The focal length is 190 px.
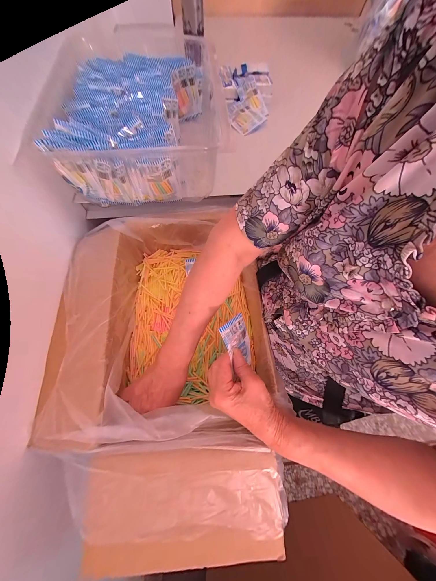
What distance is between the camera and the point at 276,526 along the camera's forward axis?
234 mm

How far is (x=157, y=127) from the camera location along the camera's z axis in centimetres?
39.2

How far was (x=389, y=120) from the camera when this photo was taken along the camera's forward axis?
12.9 centimetres

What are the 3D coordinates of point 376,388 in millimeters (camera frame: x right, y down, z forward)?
(161, 99, 190)

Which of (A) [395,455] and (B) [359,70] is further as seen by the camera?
(A) [395,455]

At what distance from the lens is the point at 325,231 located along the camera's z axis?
0.179m

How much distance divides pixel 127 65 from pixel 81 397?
732 millimetres

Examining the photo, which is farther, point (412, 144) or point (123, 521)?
point (123, 521)

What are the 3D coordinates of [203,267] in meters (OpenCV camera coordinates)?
(-0.021, -0.033, 0.269)

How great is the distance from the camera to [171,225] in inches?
15.29

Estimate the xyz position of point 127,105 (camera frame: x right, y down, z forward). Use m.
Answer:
(-0.203, -0.415, 0.419)

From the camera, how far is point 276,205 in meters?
0.207

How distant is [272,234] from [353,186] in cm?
8.8

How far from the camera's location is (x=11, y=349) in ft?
1.594

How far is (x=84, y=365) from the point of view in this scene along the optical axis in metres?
0.290

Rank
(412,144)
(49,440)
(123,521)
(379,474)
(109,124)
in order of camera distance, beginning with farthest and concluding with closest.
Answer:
1. (109,124)
2. (49,440)
3. (123,521)
4. (379,474)
5. (412,144)

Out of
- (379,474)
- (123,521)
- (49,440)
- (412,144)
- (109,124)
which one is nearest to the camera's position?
(412,144)

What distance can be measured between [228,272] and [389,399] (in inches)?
8.63

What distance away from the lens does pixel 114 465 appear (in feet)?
0.780

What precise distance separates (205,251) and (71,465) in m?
0.335

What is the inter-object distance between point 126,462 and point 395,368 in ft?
1.059

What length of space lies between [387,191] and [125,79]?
24.36 inches

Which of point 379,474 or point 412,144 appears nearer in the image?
point 412,144
